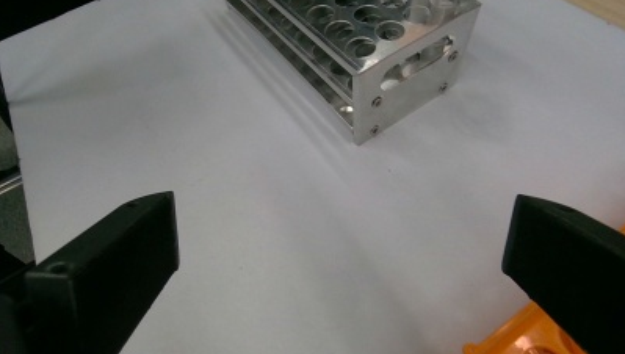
Euclidean distance the point at x=190, y=331 to the metal rack at x=365, y=52	8.2 inches.
estimated 3D distance, the point at x=257, y=263 to the point at x=536, y=63	10.9 inches.
the point at x=190, y=331 depth value	8.3 inches.
the point at x=235, y=83 distance to camera	12.5 inches.
the point at x=511, y=196 camera range	9.1 inches.
viewer distance to the metal rack at x=365, y=52	8.4 inches.
